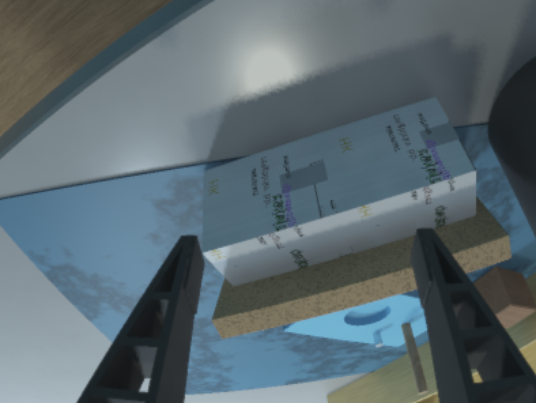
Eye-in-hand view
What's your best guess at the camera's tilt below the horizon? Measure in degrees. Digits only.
41

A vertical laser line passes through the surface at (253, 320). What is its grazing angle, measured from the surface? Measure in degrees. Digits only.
63

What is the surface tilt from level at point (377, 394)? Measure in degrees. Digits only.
90

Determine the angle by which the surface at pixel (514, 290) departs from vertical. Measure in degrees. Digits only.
0

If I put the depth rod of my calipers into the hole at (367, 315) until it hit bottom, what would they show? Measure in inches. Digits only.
0.3

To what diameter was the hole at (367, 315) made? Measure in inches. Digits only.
1.5

